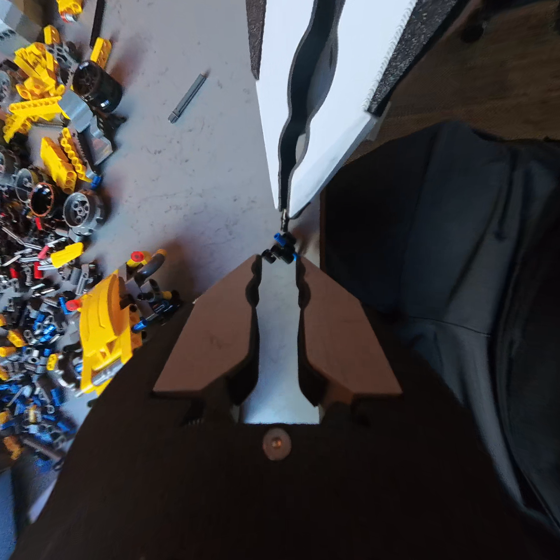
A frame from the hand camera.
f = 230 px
Looking at the spot at (x=273, y=406) and the spot at (x=19, y=122), the camera sits closer to the spot at (x=273, y=406).
The spot at (x=461, y=227) sits 0.218 meters from the camera.
The scene depth at the spot at (x=161, y=198) is 0.195 meters.
In this image, the depth of the spot at (x=37, y=127) is roughly 0.239 meters.
The z-distance from the camera to the spot at (x=349, y=545) is 0.038 meters.
In this image, the depth of the spot at (x=31, y=66) is roughly 0.236 meters.
